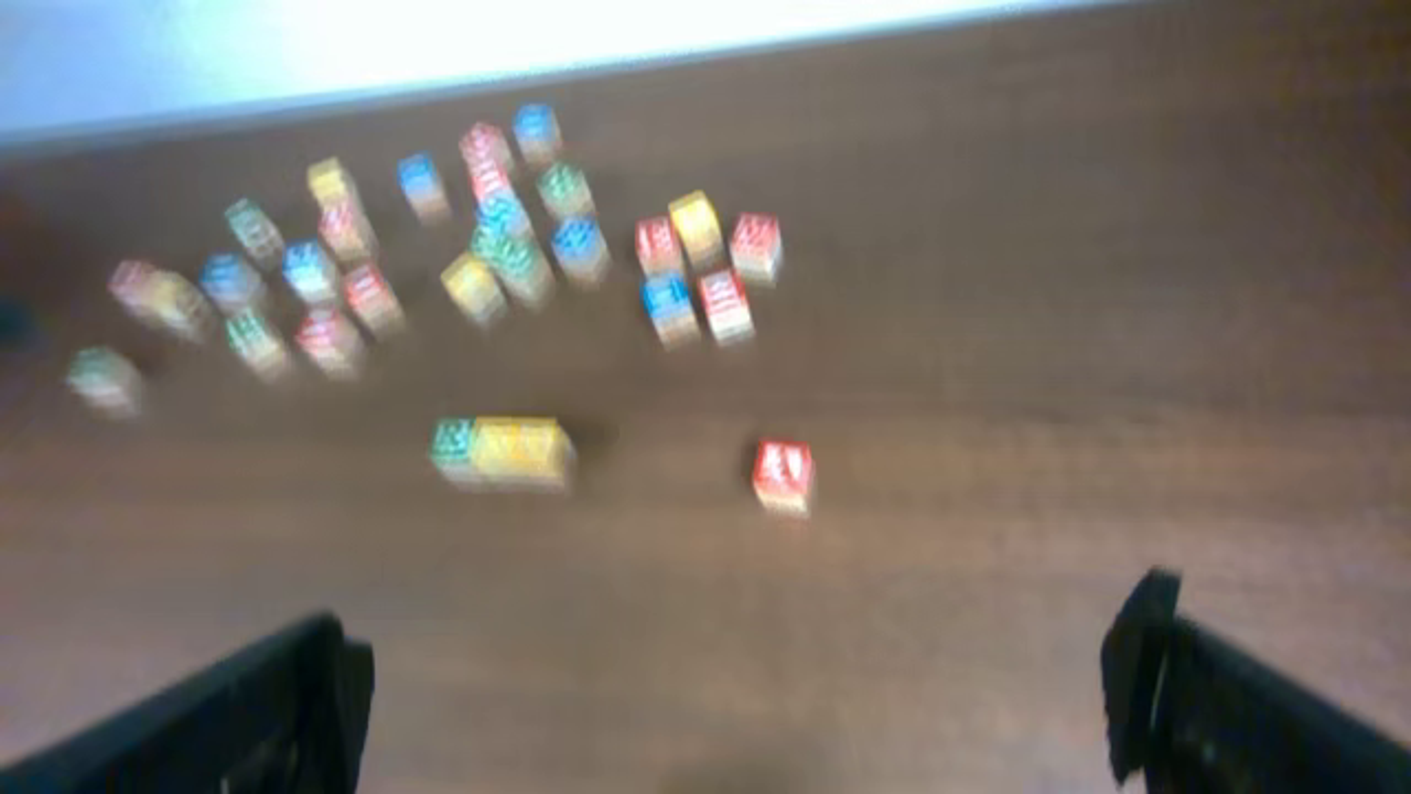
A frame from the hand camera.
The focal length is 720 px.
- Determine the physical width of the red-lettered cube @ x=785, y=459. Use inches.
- 1.4 in
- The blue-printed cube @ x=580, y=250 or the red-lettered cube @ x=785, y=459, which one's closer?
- the red-lettered cube
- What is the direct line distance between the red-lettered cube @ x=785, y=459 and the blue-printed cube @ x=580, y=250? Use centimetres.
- 24.9 cm
